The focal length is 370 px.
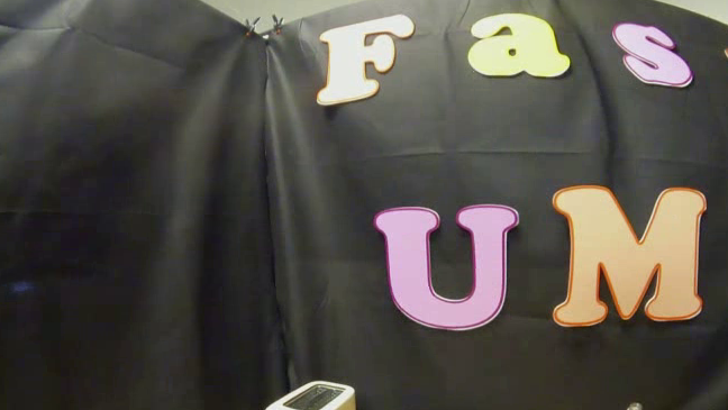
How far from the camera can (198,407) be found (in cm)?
54.5

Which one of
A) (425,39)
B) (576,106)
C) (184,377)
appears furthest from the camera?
(425,39)

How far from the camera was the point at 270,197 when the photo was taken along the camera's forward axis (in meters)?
0.89

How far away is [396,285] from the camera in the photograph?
75.1 centimetres

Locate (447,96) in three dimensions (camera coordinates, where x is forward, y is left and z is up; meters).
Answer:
(0.743, -0.180, 0.277)

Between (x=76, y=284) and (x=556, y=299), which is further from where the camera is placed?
(x=556, y=299)

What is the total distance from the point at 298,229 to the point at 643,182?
0.77m

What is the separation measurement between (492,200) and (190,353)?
0.68 meters

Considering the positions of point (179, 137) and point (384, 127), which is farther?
point (384, 127)

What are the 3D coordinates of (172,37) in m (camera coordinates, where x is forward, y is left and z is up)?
(0.647, 0.407, 0.460)

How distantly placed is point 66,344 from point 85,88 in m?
0.48

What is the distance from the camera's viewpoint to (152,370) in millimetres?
484

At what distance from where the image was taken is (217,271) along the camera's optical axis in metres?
0.69

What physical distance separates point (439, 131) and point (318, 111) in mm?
311

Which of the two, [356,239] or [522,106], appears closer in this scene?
[522,106]

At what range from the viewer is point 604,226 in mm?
574

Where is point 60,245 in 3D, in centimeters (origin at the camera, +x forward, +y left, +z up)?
(39.7, 45.3, -3.5)

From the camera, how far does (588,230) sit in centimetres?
58.8

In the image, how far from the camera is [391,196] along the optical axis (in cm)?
77.2

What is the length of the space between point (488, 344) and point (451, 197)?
0.36 metres

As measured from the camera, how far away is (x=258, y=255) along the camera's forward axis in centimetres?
82.0

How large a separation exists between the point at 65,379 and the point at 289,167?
71.6 cm

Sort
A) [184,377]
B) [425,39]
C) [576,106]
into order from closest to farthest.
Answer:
[184,377] < [576,106] < [425,39]
